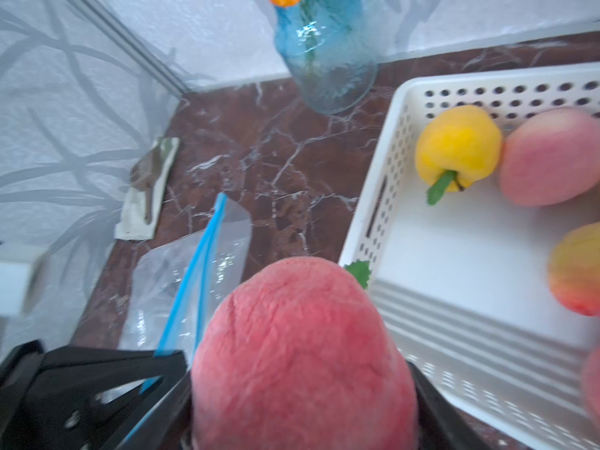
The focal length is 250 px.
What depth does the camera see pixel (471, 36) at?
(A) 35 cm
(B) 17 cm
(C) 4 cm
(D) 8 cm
A
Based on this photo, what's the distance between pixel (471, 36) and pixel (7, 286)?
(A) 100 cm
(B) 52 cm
B
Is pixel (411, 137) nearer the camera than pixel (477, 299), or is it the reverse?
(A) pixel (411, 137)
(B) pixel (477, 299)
B
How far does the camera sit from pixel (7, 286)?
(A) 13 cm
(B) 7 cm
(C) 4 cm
A
